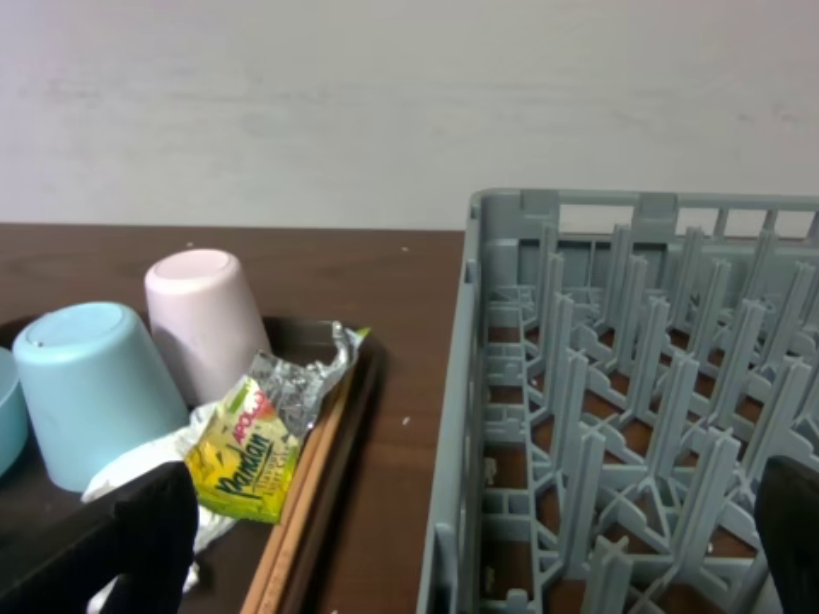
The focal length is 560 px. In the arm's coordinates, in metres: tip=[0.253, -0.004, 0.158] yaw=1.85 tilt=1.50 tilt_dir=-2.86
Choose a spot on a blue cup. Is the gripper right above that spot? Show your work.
Blue cup: at (103, 399)
Spot straight below the gripper: below the image
Offset right in the image ≈ -0.194 m
Offset up in the image ≈ 0.154 m
Image right, in the arm's axes = (cos(yaw), sin(yaw)) = (cos(1.85), sin(1.85)) = (-0.276, 0.961)
Image up, in the arm's axes = (-sin(yaw), cos(yaw)) = (-0.961, -0.276)
Move = offset right × image right + offset up × image up = -0.194 × (-0.276, 0.961) + 0.154 × (-0.961, -0.276) = (-0.094, -0.229) m
Goal = tip + move = (0.253, -0.004) + (-0.094, -0.229) = (0.159, -0.233) m
Distance to move = √((-0.094)² + (-0.229)²) = 0.248 m
Lined up (within 0.02 m)? 0.248 ≥ 0.02, so no
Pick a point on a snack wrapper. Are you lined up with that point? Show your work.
Snack wrapper: at (244, 454)
Spot straight below the gripper: below the image
Offset right in the image ≈ -0.128 m
Offset up in the image ≈ 0.155 m
Image right, in the arm's axes = (cos(yaw), sin(yaw)) = (cos(1.85), sin(1.85)) = (-0.276, 0.961)
Image up, in the arm's axes = (-sin(yaw), cos(yaw)) = (-0.961, -0.276)
Move = offset right × image right + offset up × image up = -0.128 × (-0.276, 0.961) + 0.155 × (-0.961, -0.276) = (-0.114, -0.166) m
Goal = tip + move = (0.253, -0.004) + (-0.114, -0.166) = (0.139, -0.170) m
Distance to move = √((-0.114)² + (-0.166)²) = 0.201 m
Lined up (within 0.02 m)? 0.201 ≥ 0.02, so no
